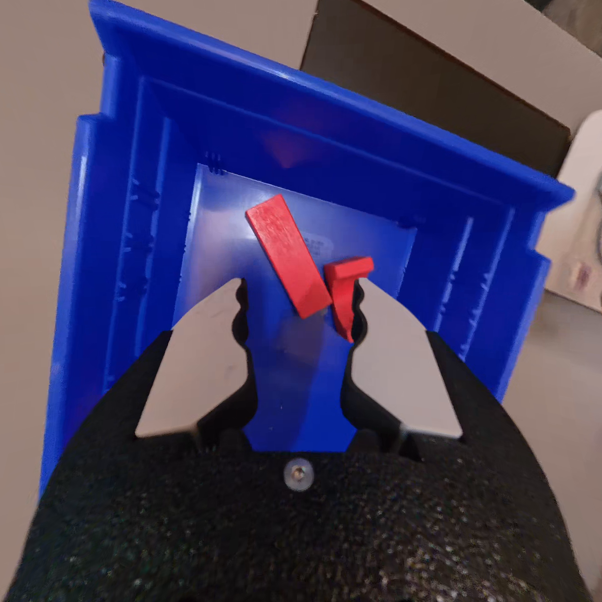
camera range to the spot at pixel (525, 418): 29.4 cm
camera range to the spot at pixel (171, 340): 8.5 cm
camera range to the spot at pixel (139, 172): 11.4 cm
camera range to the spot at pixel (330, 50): 18.5 cm
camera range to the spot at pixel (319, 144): 12.8 cm
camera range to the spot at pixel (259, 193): 19.1 cm
